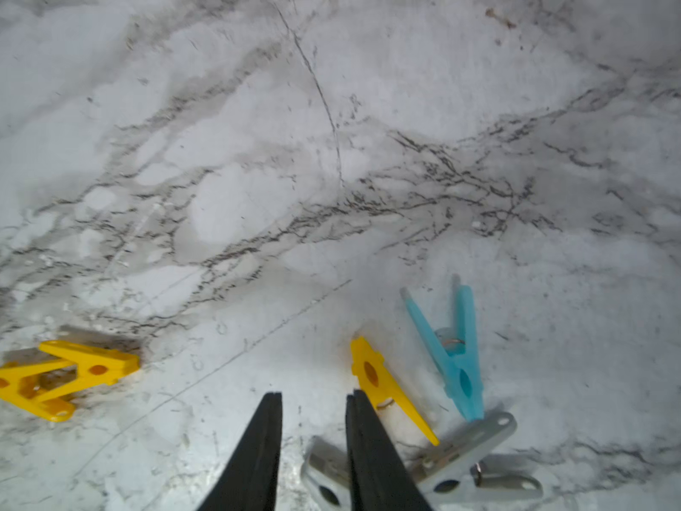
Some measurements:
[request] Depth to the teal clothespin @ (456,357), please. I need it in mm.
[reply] The camera is 139 mm from the teal clothespin @ (456,357).
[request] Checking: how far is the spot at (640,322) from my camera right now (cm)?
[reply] Estimated at 15.0 cm.
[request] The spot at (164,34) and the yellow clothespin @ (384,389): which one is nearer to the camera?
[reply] Should be the yellow clothespin @ (384,389).
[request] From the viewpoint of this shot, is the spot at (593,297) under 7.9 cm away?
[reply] no
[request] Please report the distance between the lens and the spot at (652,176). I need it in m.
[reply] Approximately 0.157 m.
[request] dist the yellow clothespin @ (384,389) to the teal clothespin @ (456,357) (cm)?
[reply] I get 3.6 cm.
